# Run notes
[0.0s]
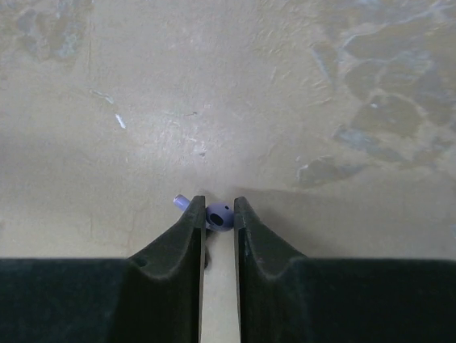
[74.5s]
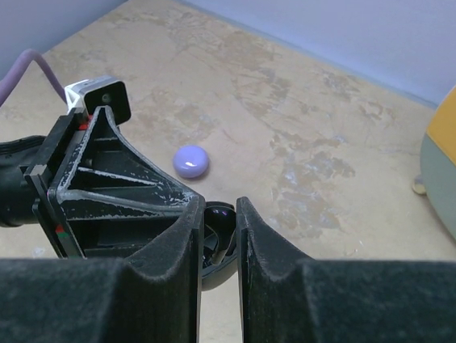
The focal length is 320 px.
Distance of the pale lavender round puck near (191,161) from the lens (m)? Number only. 0.434
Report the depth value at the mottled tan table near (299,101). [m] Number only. 0.517
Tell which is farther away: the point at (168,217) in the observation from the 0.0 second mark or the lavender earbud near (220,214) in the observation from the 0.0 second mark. point at (168,217) in the observation from the 0.0 second mark
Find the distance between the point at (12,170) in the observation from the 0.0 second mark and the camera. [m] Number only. 0.205
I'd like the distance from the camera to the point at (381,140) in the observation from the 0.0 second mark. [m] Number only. 0.152
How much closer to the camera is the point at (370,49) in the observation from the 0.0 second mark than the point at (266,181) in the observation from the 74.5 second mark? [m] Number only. 0.288
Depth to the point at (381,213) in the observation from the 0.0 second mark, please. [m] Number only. 0.155
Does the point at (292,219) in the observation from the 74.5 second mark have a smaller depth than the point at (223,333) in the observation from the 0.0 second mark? no
